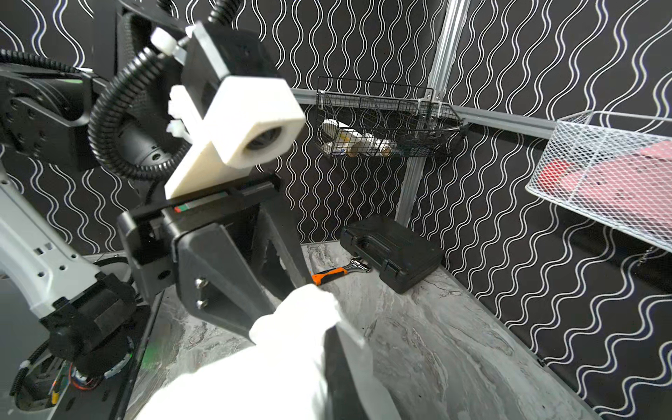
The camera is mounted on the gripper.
Q1. What's the depth of the orange-handled wrench seen at column 329, row 274 in this frame in inches? A rough figure will do. Just the number.
A1. 24

Q2. Measured from the camera, is the surface at column 433, row 254 farther than the surface at column 126, row 344? Yes or no?
A2. Yes.

Q3. depth from camera for the surface at column 97, row 368
Report lengths in inches. A rough figure will do. Just the number.
A3. 13

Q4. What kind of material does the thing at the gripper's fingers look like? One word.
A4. Fabric

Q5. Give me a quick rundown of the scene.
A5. A black gripper with a white-housed camera is at a white, cloth-like item over a grey marbled surface. Behind it are a black carrying case and a tool with an orange and black handle. The walls are black with white wavy lines, and a black wire basket and a white mesh basket hang on them.

Q6. Please give distance of the orange-handled wrench seen at column 329, row 274 from the surface at column 97, row 368. Report lengths in inches. A rough figure will do. Just the number.
A6. 17

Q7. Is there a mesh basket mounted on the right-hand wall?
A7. Yes, a white mesh basket is mounted there.

